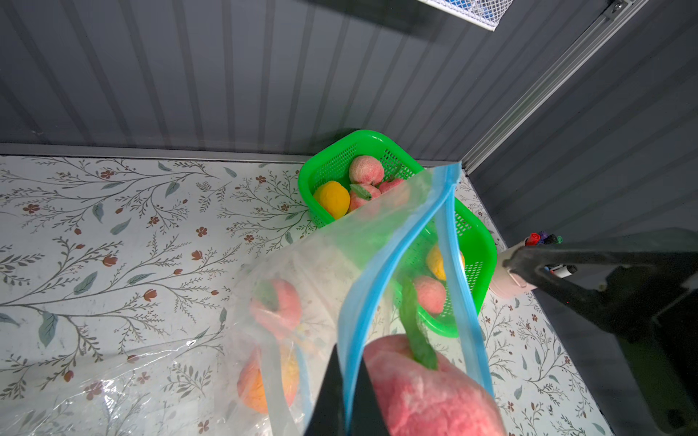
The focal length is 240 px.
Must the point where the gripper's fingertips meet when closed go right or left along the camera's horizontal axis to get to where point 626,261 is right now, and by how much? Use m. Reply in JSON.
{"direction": "right", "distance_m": 0.136}

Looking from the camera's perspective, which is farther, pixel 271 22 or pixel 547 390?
pixel 547 390

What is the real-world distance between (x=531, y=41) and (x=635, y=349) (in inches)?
23.49

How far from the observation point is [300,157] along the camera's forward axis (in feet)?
1.831

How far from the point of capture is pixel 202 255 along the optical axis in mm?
389

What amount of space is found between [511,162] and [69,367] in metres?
0.945

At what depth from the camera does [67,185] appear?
37.1 cm

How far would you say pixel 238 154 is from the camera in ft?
1.650

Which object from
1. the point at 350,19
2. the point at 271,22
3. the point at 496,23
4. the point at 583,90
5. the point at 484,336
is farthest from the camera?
the point at 583,90

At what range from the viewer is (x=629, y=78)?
48.9 cm

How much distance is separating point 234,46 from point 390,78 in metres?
0.278

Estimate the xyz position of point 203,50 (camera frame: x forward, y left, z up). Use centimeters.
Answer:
(35.2, 20.9, 22.5)

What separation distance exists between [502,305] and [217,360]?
570 millimetres

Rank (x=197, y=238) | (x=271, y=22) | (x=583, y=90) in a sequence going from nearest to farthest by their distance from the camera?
(x=271, y=22)
(x=197, y=238)
(x=583, y=90)

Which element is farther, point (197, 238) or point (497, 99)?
point (497, 99)

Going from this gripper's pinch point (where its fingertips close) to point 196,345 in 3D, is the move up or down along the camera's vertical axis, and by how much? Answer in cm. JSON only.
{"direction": "down", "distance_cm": 11.2}

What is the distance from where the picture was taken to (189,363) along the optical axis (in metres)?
0.320

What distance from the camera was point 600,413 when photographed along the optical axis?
500mm

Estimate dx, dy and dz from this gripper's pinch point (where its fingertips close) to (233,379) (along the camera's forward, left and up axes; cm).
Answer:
(22.1, 15.0, -14.6)

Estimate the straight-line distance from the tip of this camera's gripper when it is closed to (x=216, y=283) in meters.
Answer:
0.350

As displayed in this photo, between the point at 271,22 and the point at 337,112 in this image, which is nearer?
the point at 271,22

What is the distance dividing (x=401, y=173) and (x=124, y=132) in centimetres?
51.7

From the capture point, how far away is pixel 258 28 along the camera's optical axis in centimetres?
34.9

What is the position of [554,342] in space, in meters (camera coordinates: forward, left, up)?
(0.552, -0.464, -0.264)

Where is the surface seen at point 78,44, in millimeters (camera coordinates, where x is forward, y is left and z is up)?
(310, 344, 205)

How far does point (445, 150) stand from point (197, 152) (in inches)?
25.32

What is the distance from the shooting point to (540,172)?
2.082ft
